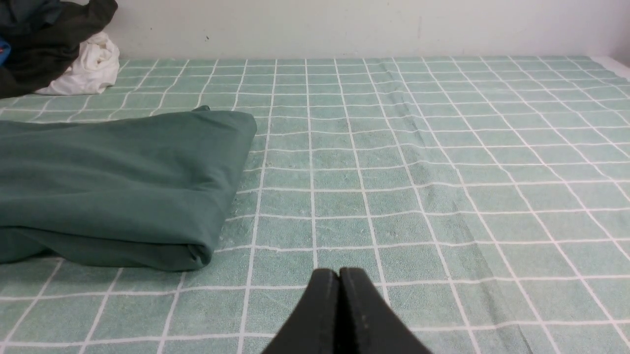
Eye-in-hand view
Tell me if the spot at <259, 212> is beyond 0.7 m from the camera.
[A] No
[B] Yes
Answer: A
Depth reading at the spot at <591, 322>?
[A] 0.29 m
[B] 0.14 m
Answer: A
If you measured from the camera, would the spot at <134, 131> or the spot at <574, 259> be closer?
[A] the spot at <134, 131>
[B] the spot at <574, 259>
Answer: B
Camera-to-spot at <203, 64> range?
[A] 0.72 m
[B] 0.14 m
[C] 0.24 m
[D] 0.42 m
Answer: A
What distance separates the spot at <537, 52> from the camera?
[A] 1.07 m
[B] 0.75 m
[C] 2.20 m
[D] 1.53 m
Answer: B
If I'm looking through this camera, how far away is the spot at <595, 48>?
[A] 0.75 m
[B] 0.31 m
[C] 0.48 m
Answer: A
